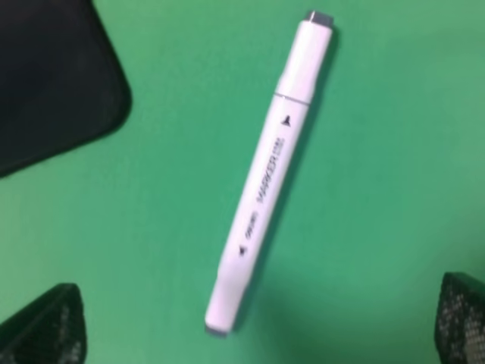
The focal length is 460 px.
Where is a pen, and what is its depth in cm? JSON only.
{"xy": [293, 94], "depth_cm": 19.8}
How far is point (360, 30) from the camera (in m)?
0.210
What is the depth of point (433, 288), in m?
0.231
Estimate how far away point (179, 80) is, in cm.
21.3
